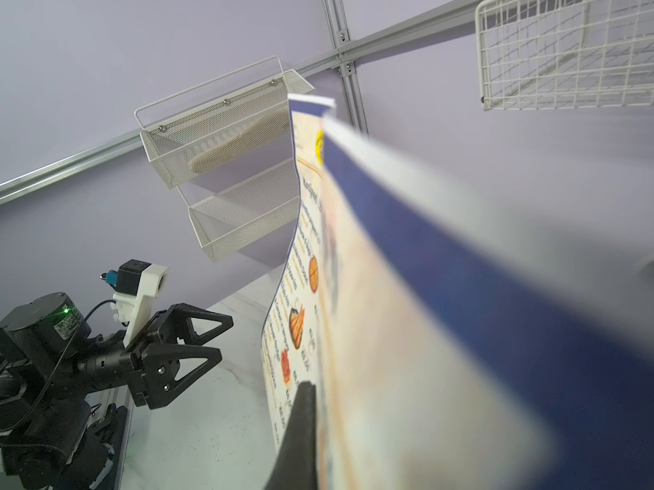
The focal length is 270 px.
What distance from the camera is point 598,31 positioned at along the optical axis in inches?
11.18

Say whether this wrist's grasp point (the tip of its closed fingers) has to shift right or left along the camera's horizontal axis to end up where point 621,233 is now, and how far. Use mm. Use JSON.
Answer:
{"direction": "right", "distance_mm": 380}

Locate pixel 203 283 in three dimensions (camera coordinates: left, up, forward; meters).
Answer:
(0.326, -0.093, 0.710)

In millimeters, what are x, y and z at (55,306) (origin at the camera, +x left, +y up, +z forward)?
(303, -64, 292)

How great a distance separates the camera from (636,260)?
1.213 feet

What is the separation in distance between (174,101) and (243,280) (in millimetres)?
433

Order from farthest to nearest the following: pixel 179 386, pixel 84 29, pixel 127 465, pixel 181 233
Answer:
pixel 181 233 > pixel 84 29 > pixel 127 465 > pixel 179 386

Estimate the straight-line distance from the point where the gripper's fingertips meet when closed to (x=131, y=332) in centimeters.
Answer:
31.4

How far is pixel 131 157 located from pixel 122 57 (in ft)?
0.560

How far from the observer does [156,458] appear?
0.421m

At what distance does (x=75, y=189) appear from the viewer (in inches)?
20.66

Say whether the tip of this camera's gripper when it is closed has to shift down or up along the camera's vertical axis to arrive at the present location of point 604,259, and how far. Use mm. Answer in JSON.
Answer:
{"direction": "up", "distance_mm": 32}

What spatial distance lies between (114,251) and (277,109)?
46.7cm

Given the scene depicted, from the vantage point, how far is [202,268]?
2.286 ft

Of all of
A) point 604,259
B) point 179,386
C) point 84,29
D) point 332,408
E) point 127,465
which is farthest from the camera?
point 84,29

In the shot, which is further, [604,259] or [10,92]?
[10,92]

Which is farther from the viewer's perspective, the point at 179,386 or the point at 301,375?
the point at 179,386

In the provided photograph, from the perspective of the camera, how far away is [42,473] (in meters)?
0.339

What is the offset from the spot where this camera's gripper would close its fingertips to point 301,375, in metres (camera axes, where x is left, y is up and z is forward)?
(0.008, -0.006, 0.030)

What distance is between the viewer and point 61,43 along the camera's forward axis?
0.449 metres

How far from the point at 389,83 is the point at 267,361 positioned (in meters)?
0.612

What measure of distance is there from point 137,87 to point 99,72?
61 mm

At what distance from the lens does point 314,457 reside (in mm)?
68

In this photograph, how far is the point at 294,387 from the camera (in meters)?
0.131

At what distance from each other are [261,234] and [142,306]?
30.2 cm

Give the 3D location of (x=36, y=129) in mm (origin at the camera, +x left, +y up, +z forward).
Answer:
(529, 197, 470)

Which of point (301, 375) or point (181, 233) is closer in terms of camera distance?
point (301, 375)
